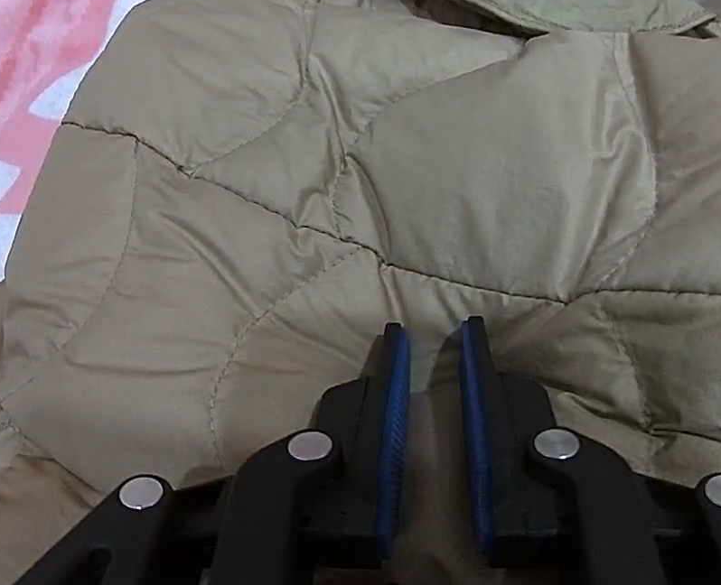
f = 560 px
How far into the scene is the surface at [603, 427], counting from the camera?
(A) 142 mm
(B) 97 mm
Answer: B
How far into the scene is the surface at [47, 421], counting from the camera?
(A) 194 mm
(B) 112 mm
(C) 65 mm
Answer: B
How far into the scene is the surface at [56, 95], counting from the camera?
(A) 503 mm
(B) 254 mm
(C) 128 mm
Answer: B
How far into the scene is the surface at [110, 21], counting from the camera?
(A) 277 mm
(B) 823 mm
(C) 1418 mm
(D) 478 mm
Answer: A
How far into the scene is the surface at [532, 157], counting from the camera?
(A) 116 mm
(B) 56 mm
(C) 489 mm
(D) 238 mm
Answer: A
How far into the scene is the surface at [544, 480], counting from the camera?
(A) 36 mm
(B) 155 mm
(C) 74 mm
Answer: C
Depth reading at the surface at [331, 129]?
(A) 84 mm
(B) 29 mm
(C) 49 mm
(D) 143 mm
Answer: D
